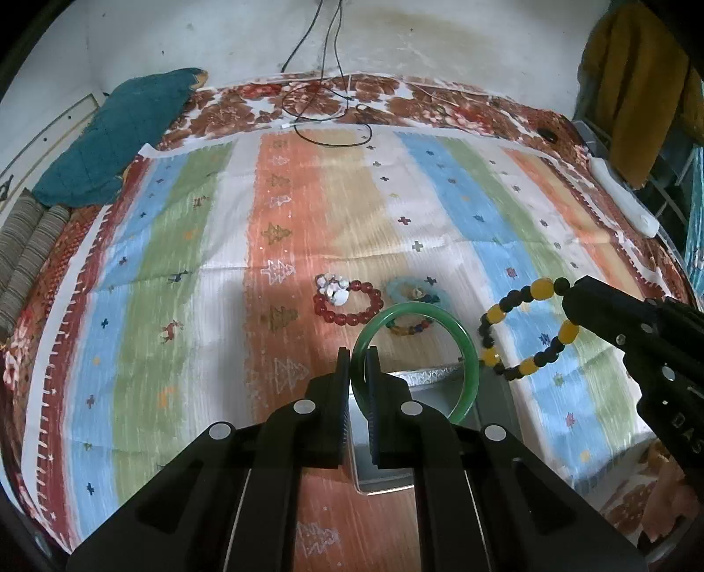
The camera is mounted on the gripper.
the spot at pixel <372, 383> camera distance:
9.4 cm.
closer to camera (the spot at pixel <271, 142> vs the spot at pixel <327, 502>):
The spot at pixel <327, 502>.
closer one (the spot at pixel <175, 440>, the spot at pixel <273, 312>):
The spot at pixel <175, 440>.
est. distance the spot at pixel <271, 142> to the spot at pixel <372, 383>:
57.2 cm.
